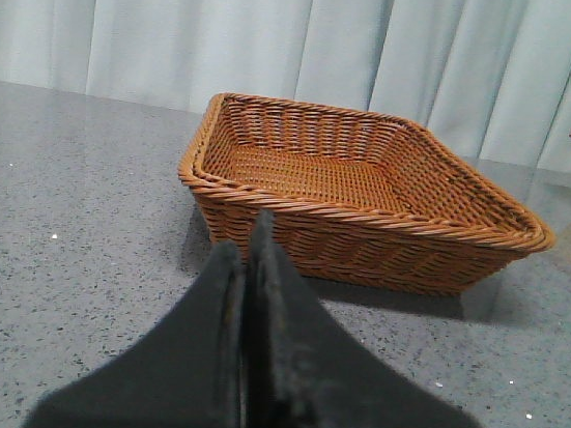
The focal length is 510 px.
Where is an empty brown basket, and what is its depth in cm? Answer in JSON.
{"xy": [355, 192], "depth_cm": 50.4}
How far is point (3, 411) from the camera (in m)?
0.207
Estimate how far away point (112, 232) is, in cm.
36.7
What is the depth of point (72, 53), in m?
0.761
